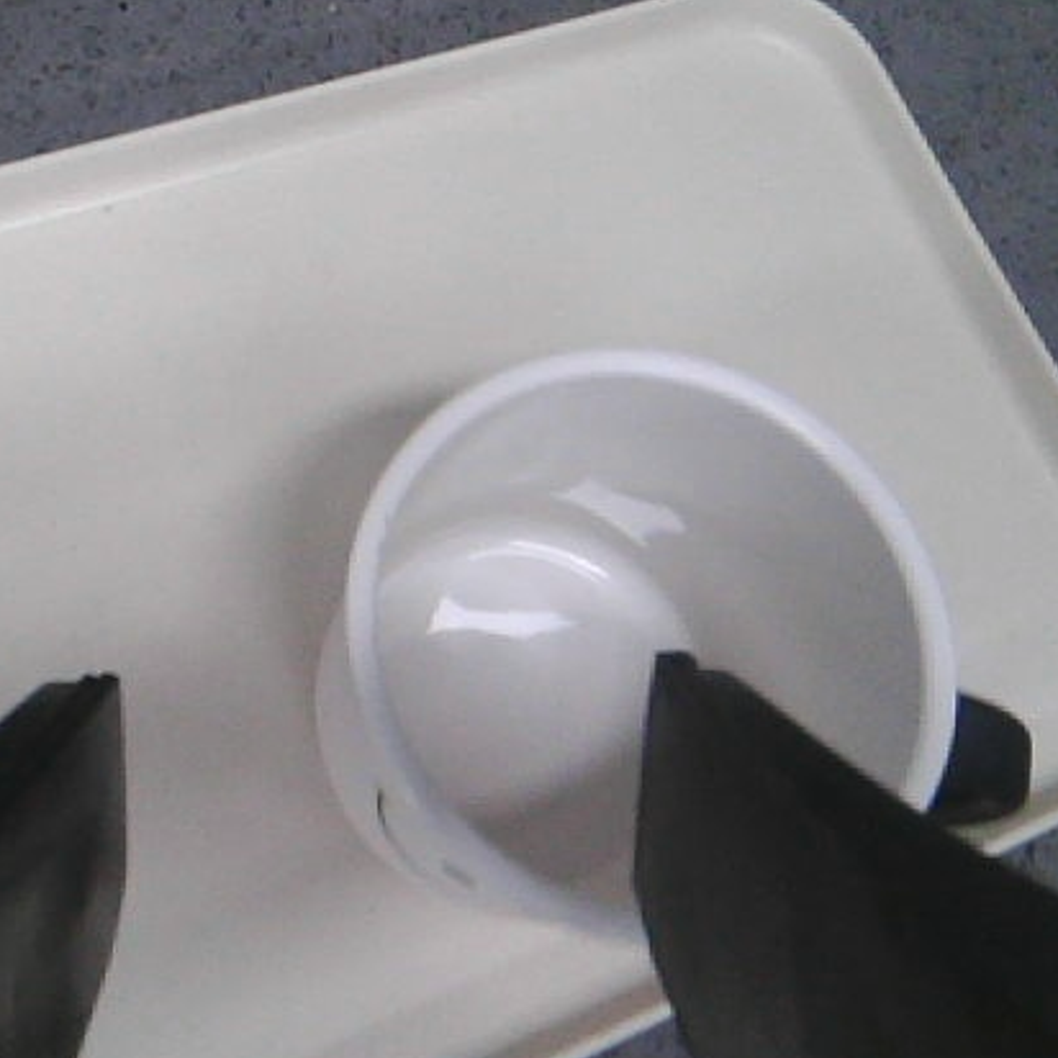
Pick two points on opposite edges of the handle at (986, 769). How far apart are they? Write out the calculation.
Real size ≈ 2.6 cm
Edges: (973, 823), (1002, 708)
Apparent size = √((1002 − 973)² + (823 − 708)²) = 119 px
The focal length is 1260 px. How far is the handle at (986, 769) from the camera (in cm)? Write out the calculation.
Distance = focal length × real size / apparent size = 1260 × 2.6 / 119 = 27.5 cm
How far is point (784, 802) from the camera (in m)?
0.090
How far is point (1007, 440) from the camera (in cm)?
31.0
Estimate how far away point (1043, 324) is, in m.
0.325
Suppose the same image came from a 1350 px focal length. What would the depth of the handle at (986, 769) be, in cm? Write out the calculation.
Distance = focal length × real size / apparent size = 1350 × 2.6 / 119 = 29.5 cm
